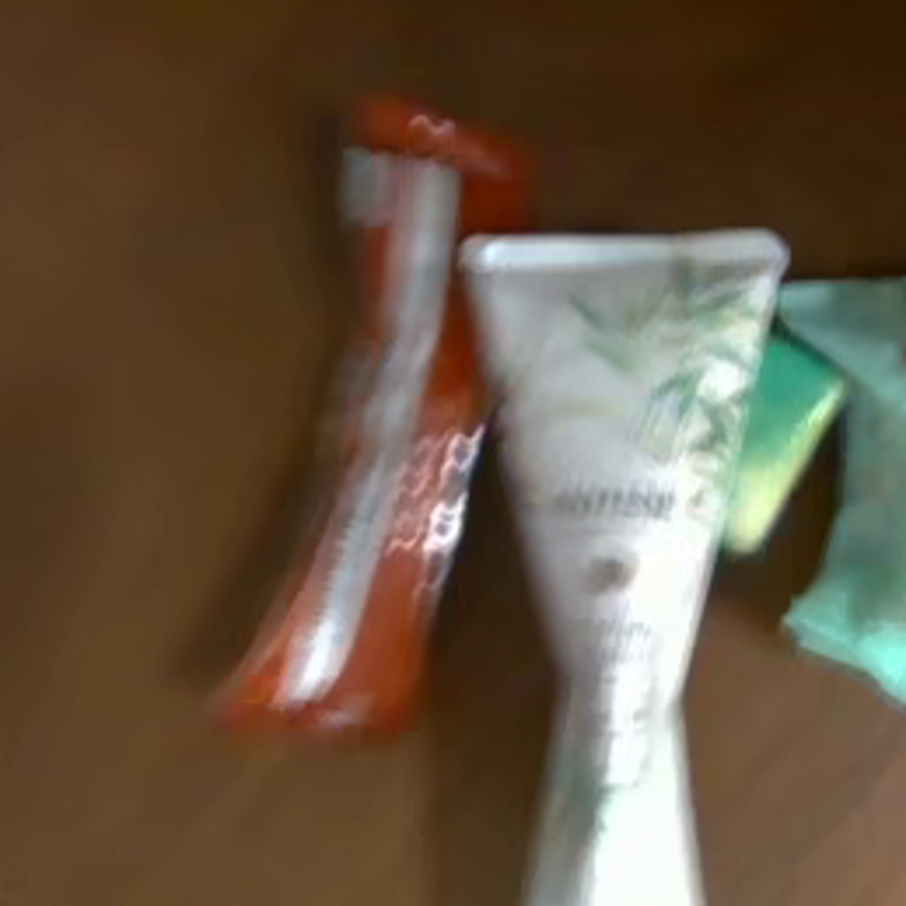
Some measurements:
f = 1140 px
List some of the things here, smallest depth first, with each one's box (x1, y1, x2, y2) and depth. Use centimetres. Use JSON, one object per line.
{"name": "green object", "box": [721, 336, 843, 556], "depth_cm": 29.0}
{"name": "red snack wrapper", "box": [224, 98, 528, 742], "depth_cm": 29.6}

